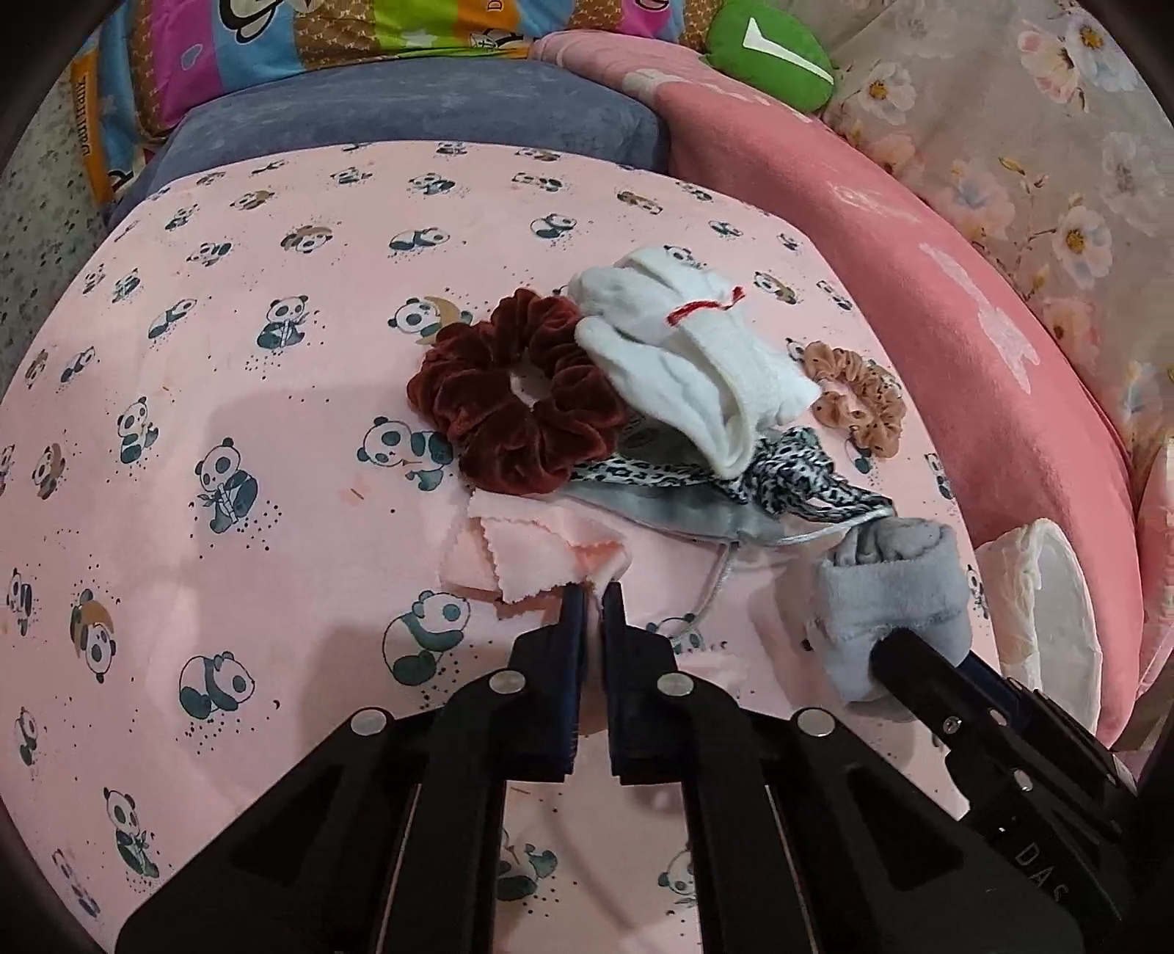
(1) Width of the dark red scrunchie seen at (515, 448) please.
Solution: Roughly 2.0 inches.
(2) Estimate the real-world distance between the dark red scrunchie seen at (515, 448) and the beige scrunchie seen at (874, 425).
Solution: Roughly 7.9 inches.
